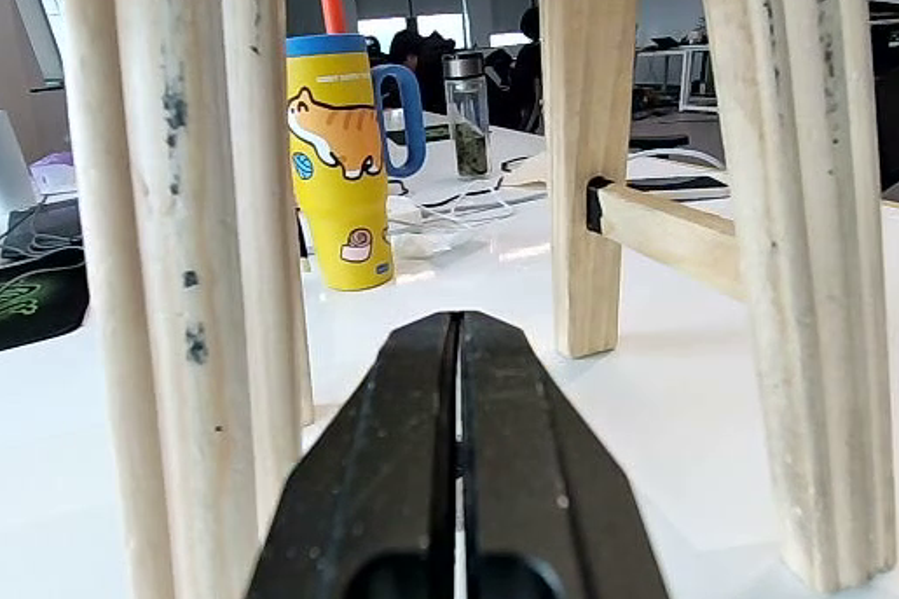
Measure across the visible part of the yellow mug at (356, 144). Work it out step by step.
Actual size: about 20.7 cm
Endpoints: (349, 33), (367, 288)
Apparent size = sqrt((367 - 349)^2 + (288 - 33)^2) = 256 px
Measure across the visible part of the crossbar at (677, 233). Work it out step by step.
Actual size: about 2.4 cm
Endpoints: (663, 263), (690, 206)
Apparent size = sqrt((690 - 663)^2 + (263 - 206)^2) = 63 px
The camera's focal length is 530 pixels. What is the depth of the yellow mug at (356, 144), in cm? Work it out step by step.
Distance = focal length * actual size / apparent size = 530 * 20.7 / 256 = 42.9 cm
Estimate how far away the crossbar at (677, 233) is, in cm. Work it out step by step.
Distance = focal length * actual size / apparent size = 530 * 2.4 / 63 = 20.2 cm
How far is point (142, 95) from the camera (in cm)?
9.4
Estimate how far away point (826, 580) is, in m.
0.179
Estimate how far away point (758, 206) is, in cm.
14.5
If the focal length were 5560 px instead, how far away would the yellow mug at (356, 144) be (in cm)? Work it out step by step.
Distance = focal length * actual size / apparent size = 5560 * 20.7 / 256 = 449.6 cm
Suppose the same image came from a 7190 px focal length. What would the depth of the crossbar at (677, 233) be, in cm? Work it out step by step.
Distance = focal length * actual size / apparent size = 7190 * 2.4 / 63 = 273.9 cm
